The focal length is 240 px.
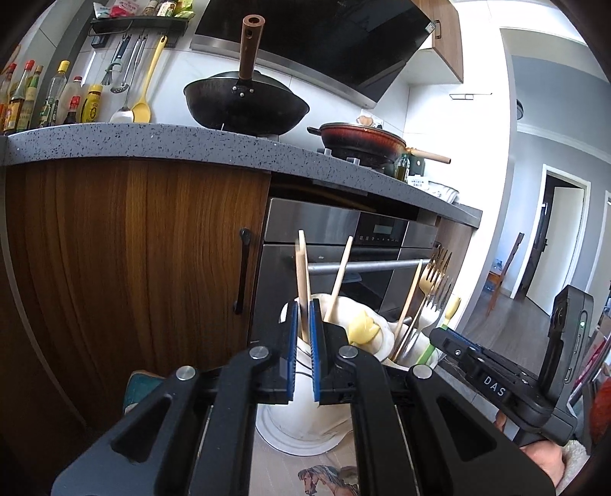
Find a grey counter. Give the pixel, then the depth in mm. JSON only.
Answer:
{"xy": [153, 145], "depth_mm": 221}

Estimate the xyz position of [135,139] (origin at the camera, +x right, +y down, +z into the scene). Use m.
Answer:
(-0.200, -0.133, 0.205)

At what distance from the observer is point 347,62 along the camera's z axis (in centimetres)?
76.1

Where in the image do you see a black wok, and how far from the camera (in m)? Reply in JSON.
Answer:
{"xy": [244, 103], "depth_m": 0.441}

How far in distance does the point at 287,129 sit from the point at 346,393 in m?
0.661

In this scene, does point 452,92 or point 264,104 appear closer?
point 264,104

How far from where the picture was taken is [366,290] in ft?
1.910

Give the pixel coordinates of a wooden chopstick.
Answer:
(303, 275)

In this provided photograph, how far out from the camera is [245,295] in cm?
39.6

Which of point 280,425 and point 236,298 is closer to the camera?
point 280,425

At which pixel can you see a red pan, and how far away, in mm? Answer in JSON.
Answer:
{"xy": [363, 141], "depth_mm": 674}

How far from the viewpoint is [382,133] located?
65.2 centimetres

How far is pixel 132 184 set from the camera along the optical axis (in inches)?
9.58

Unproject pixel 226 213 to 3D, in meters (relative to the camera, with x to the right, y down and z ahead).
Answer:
(-0.112, -0.054, 0.332)

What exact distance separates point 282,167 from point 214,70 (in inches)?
27.86

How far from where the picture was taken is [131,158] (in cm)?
22.3

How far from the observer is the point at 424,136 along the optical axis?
3.617 ft

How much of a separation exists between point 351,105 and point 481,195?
0.771 m

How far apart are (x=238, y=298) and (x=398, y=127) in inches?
52.51

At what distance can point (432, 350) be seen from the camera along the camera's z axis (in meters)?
0.194
